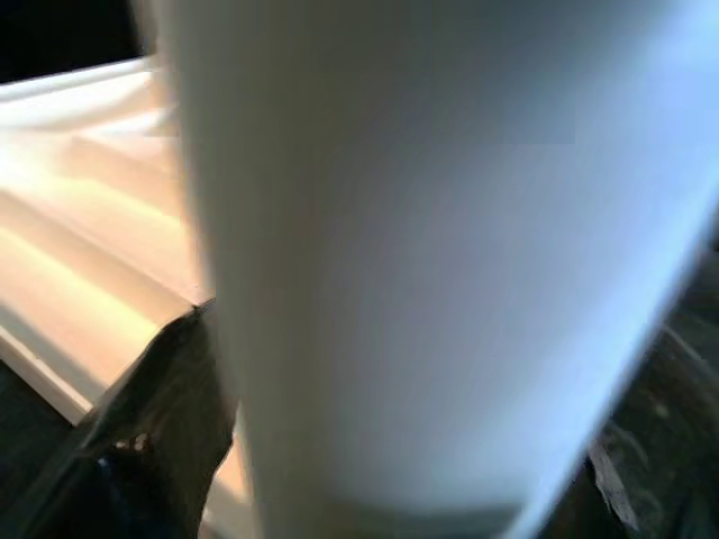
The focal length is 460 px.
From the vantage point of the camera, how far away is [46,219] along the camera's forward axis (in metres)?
0.219

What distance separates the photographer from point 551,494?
6.3cm

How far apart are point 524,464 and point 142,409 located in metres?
0.051

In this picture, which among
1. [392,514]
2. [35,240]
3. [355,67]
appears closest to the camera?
[355,67]

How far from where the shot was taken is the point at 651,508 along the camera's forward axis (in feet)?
0.198

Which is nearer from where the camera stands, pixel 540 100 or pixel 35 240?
pixel 540 100

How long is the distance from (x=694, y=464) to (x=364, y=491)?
0.043 meters

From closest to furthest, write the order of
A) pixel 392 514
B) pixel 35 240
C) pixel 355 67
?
pixel 355 67 < pixel 392 514 < pixel 35 240

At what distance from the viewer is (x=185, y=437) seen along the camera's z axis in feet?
0.212

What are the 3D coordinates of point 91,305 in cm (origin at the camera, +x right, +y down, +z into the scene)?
(-10.0, 1.5, 16.6)

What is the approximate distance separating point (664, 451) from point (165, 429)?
6.7 centimetres

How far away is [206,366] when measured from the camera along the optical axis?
0.069 m

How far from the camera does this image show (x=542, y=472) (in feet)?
0.200

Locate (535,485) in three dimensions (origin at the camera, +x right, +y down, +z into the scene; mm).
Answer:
(24, 30, 62)

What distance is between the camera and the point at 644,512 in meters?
0.061

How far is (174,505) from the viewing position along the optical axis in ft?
0.206

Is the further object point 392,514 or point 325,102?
point 392,514

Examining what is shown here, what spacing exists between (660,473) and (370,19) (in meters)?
0.066

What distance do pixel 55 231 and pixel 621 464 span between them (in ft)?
0.770

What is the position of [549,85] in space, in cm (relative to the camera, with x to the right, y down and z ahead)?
(1.7, -1.6, 4.1)

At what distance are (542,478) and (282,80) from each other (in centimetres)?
6.0

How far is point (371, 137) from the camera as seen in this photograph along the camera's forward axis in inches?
1.71
